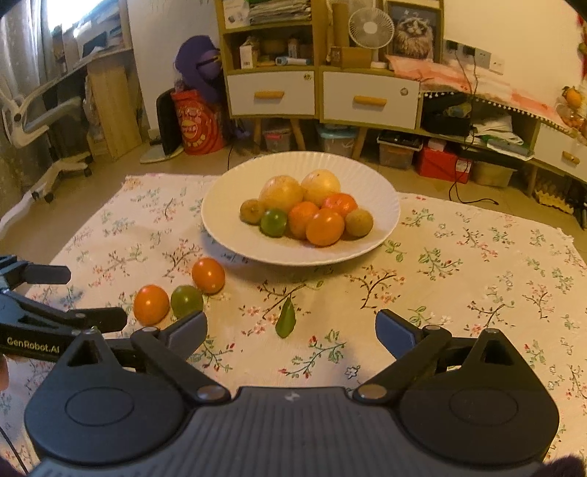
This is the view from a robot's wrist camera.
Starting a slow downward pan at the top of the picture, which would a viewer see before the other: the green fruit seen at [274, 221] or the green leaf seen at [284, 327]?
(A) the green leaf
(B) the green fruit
B
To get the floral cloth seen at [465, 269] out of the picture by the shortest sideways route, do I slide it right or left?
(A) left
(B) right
B
